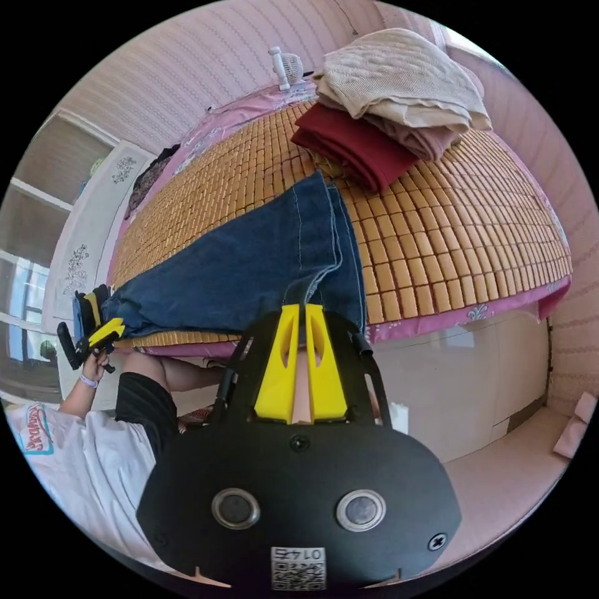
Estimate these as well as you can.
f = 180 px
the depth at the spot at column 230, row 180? About 0.425 m
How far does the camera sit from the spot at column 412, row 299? About 0.219 m
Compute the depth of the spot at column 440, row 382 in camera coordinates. About 0.583 m
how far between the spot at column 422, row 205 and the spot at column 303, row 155 About 0.308 m
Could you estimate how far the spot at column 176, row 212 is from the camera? About 0.522 m
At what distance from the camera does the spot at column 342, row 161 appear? About 0.232 m
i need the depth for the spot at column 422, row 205 About 0.226 m
